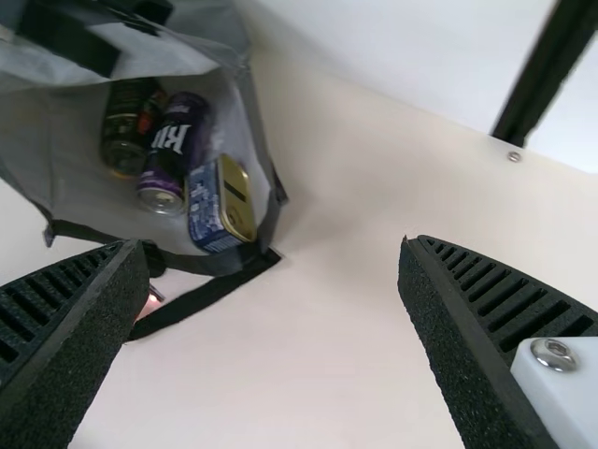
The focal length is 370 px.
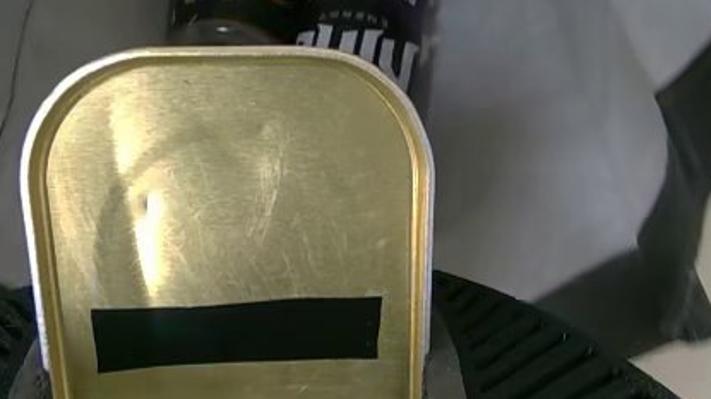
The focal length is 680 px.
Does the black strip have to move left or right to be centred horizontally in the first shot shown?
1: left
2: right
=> 1
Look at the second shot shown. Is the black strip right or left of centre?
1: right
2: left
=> 2
